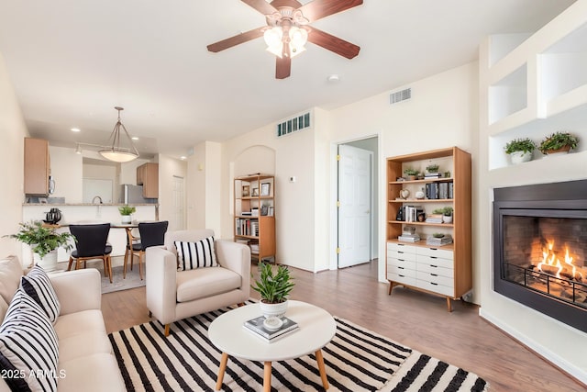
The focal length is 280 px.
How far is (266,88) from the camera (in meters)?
3.87

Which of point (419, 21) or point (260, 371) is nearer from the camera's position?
point (260, 371)

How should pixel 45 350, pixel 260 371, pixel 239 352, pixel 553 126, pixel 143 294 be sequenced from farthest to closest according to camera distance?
pixel 143 294 → pixel 553 126 → pixel 260 371 → pixel 239 352 → pixel 45 350

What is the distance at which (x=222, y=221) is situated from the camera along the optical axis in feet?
22.9

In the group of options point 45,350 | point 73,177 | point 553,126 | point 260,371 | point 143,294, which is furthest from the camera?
point 73,177

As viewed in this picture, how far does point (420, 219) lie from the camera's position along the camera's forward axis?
3436 millimetres

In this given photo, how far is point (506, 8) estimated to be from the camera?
2301 mm

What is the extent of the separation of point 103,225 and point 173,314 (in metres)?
2.12

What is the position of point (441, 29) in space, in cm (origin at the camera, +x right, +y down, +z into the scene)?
(135, -152, 259)

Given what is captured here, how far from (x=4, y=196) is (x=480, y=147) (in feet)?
17.3

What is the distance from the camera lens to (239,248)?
2.88 m

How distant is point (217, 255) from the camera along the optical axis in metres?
3.14

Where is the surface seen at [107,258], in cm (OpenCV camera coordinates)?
(-264, 89, 402)

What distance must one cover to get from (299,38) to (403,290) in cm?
314

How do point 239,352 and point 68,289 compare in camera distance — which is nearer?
point 239,352

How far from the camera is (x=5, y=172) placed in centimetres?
335

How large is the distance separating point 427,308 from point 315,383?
1794 millimetres

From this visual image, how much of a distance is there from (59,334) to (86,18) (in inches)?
95.5

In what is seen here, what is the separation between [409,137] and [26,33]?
13.6ft

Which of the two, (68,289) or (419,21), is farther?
(419,21)

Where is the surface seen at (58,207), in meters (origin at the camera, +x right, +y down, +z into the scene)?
(-4.46, 0.21, 5.37)

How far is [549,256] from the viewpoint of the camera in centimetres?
221

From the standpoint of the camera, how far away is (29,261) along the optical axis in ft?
16.4
